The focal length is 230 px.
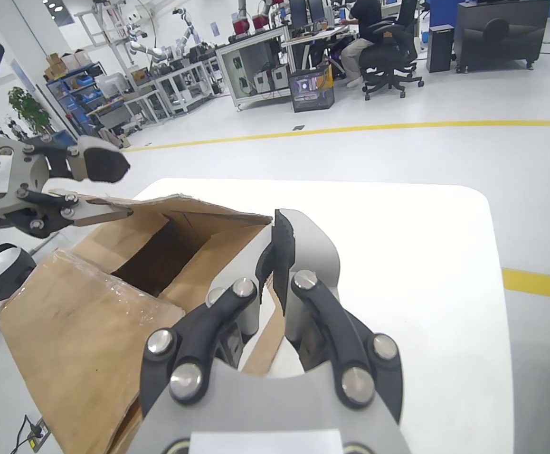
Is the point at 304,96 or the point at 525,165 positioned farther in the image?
the point at 304,96

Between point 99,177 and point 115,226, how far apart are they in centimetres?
12.8

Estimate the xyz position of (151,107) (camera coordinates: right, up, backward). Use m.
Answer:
(-2.525, 2.434, -4.552)

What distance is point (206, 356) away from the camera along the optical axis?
0.209 ft

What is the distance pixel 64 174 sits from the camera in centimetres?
23.4

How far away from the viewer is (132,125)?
464.5cm

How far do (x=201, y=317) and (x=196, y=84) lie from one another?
602.8 cm

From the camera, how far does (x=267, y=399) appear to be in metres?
0.055

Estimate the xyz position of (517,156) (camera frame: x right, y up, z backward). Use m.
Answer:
(1.548, 0.448, -1.305)

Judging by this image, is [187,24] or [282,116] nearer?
[282,116]

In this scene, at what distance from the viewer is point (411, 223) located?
0.392 m

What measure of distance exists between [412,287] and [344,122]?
242.7 centimetres

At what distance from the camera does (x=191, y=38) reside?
4977 mm

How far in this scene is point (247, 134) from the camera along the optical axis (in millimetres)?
2841

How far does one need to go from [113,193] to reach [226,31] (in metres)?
4.871

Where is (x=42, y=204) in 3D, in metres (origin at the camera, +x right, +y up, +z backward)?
(-0.200, 0.019, -0.187)

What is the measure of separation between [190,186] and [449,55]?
12.462 ft

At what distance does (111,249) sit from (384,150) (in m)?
1.934

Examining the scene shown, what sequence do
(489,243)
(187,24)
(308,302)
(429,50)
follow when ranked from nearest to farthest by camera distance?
(308,302) → (489,243) → (429,50) → (187,24)

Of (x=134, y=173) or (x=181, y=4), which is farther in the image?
(x=181, y=4)

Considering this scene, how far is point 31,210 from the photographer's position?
0.600 feet

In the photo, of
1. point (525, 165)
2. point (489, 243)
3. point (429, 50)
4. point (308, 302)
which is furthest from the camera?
point (429, 50)

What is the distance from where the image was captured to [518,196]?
43.24 inches
